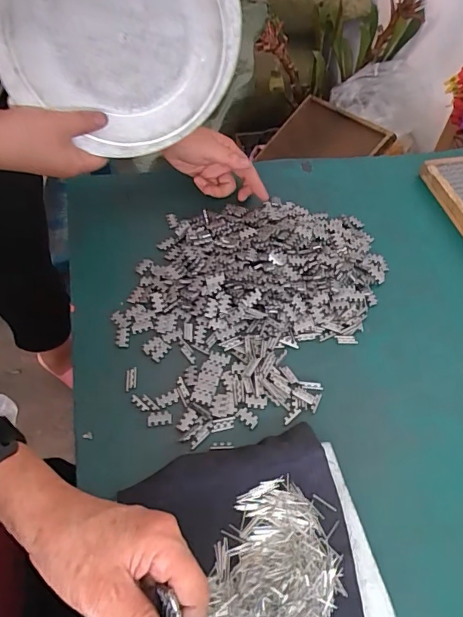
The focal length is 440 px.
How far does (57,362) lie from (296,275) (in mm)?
823

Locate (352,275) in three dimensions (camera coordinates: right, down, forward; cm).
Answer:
(14.4, -3.9, 51.2)

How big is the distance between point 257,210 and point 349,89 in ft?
2.834

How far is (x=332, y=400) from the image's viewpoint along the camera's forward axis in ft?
1.458

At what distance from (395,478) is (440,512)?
4.6 centimetres

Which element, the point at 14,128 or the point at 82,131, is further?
the point at 82,131

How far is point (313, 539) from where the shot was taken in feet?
1.201

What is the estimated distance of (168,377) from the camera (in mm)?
447

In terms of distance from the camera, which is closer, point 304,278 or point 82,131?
point 82,131

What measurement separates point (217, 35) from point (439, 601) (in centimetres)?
53.8

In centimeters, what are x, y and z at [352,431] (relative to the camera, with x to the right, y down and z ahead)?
(11.9, 11.9, 43.0)

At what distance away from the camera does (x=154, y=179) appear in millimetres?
601

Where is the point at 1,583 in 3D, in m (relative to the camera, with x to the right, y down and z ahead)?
(-0.184, 0.219, 0.375)

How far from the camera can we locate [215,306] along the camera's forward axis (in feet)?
1.596

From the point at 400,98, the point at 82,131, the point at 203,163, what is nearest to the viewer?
the point at 82,131

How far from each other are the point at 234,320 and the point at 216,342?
0.102ft

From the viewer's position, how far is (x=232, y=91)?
3.891ft

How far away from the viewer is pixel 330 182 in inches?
24.18

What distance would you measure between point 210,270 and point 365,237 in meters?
0.214

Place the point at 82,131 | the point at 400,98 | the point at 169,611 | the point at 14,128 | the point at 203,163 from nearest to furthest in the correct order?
the point at 169,611
the point at 14,128
the point at 82,131
the point at 203,163
the point at 400,98

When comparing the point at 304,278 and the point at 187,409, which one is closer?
the point at 187,409

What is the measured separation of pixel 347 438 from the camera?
427 mm

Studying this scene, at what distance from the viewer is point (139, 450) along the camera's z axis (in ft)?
1.348
